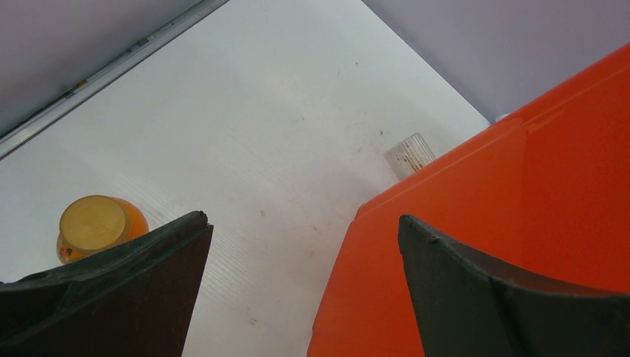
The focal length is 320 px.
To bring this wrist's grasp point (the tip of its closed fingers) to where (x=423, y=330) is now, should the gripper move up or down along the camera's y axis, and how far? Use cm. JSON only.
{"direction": "down", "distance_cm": 3.6}

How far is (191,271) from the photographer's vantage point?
0.126 metres

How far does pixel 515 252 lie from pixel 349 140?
32.3cm

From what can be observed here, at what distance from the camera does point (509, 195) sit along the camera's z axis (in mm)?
215

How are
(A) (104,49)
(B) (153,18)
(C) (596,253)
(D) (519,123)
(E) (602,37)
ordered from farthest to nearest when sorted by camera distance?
1. (E) (602,37)
2. (B) (153,18)
3. (A) (104,49)
4. (D) (519,123)
5. (C) (596,253)

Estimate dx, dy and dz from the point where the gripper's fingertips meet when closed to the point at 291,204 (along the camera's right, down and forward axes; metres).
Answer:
(-0.023, 0.011, 0.263)

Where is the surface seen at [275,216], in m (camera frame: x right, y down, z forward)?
(-0.046, 0.041, 0.398)

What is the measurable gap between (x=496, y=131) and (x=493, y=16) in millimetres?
376

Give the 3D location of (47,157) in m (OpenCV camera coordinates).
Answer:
(-0.265, -0.025, 0.317)

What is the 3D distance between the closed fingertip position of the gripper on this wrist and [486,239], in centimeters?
13.7

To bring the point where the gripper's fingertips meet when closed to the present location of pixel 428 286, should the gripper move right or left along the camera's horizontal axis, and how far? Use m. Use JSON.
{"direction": "right", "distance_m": 0.044}

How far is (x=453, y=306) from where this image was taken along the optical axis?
0.089 m

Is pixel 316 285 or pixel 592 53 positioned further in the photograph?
pixel 592 53

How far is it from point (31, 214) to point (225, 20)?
0.342 m

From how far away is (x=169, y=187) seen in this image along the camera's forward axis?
35.7 centimetres

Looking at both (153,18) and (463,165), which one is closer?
(463,165)

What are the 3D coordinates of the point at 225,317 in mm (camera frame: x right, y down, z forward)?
(-92, 142, 336)

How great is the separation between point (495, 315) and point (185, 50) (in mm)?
457

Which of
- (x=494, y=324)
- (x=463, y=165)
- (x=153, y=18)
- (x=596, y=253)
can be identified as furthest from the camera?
(x=153, y=18)

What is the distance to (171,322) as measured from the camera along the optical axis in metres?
0.109

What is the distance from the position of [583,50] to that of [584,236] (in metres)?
0.502

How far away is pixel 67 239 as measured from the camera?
0.206 meters

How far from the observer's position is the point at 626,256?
13.8cm

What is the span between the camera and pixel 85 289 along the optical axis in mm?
69

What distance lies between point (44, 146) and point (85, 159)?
0.037 meters

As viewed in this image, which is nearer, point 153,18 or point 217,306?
point 217,306

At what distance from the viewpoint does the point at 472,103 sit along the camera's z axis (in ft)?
2.138
